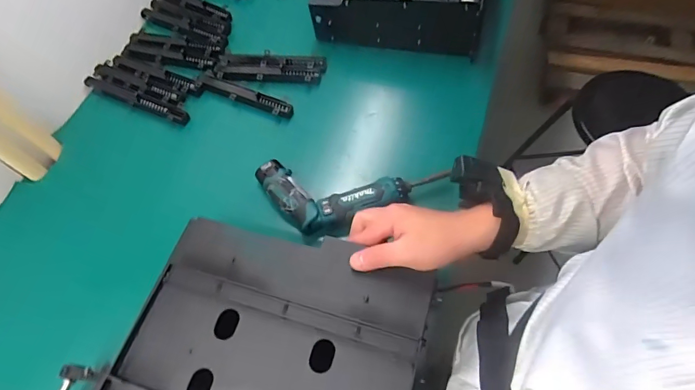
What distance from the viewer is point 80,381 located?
19.13 inches

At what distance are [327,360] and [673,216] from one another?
32.8cm

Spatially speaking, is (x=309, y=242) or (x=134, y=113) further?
(x=134, y=113)

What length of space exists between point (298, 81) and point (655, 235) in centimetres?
57.0

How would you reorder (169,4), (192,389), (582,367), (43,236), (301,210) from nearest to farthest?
(582,367) < (192,389) < (301,210) < (43,236) < (169,4)

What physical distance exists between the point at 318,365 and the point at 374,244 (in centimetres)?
14.4

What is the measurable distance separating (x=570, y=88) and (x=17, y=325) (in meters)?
1.72

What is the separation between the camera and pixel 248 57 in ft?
2.39

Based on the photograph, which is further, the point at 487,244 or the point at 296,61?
the point at 296,61

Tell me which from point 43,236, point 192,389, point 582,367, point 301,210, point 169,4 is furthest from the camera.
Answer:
point 169,4

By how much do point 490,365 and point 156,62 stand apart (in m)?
0.71

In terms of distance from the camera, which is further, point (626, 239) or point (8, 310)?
point (8, 310)

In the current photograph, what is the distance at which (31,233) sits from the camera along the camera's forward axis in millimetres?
671

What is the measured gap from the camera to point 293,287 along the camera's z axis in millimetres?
488

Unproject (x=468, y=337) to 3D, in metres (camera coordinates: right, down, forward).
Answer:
(0.141, 0.166, 0.481)

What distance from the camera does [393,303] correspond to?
467 millimetres

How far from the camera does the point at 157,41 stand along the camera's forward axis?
0.76 metres

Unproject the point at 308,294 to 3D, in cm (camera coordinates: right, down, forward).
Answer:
(-4.5, 11.6, 48.3)

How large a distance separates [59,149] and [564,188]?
0.76 meters

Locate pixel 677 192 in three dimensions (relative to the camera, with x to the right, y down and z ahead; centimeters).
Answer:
(22.4, -0.2, 28.1)

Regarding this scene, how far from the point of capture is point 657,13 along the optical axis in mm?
1497

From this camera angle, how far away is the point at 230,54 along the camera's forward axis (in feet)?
2.43

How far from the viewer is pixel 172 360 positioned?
0.45 m
